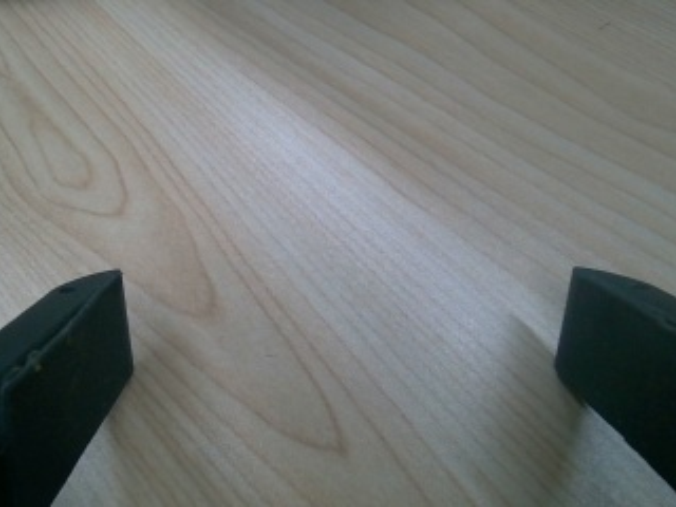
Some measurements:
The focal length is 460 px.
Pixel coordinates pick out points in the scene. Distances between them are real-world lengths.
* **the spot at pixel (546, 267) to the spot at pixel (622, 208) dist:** 3 cm
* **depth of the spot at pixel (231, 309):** 12 cm
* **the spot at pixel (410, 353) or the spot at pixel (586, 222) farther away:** the spot at pixel (586, 222)
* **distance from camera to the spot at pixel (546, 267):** 13 cm
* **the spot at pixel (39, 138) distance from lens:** 14 cm
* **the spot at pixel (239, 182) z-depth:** 14 cm
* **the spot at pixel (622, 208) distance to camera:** 14 cm
